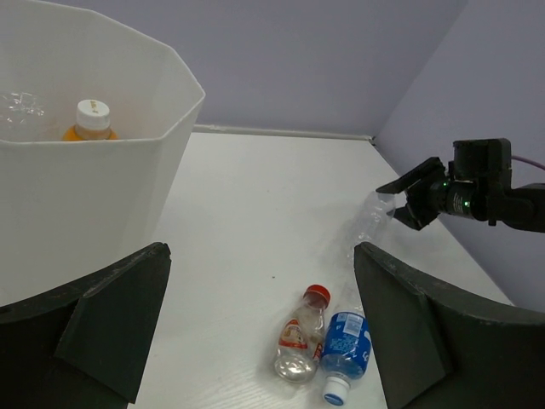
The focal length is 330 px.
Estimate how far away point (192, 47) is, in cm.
63.3
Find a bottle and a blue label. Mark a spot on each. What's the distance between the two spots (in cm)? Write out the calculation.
Bottle: at (300, 345), depth ≈ 42.0 cm
Blue label: at (347, 338), depth ≈ 44.3 cm
Gap across the image ≈ 6.4 cm
Depth gap = 44.3 - 42.0 = 2.3 cm
Distance = √(gap across the image² + depth gap²) = √(6.4² + 2.3²) = 6.8 cm
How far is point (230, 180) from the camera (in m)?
0.671
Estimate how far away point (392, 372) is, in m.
0.103
